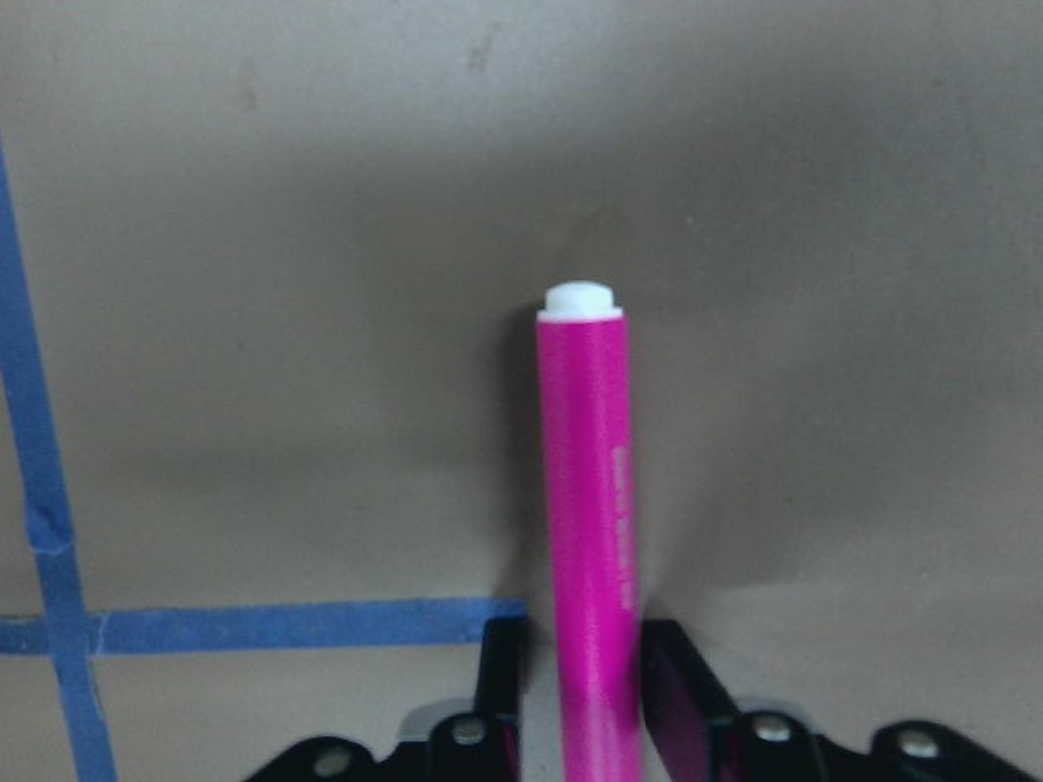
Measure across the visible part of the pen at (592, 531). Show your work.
Physical size ≈ 1.5 cm
Edge pixels: (549, 534), (632, 530)
Size in the image = √((632 − 549)² + (534 − 530)²) = 83 px
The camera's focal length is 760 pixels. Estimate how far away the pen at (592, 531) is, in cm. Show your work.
Depth = focal length × physical size ÷ size in the image = 760 × 1.5 ÷ 83 = 13.7 cm
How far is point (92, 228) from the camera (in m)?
0.156
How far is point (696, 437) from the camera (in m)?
0.147
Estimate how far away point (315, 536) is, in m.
0.160
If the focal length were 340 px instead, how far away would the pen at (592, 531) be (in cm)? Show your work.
Depth = focal length × physical size ÷ size in the image = 340 × 1.5 ÷ 83 = 6.1 cm
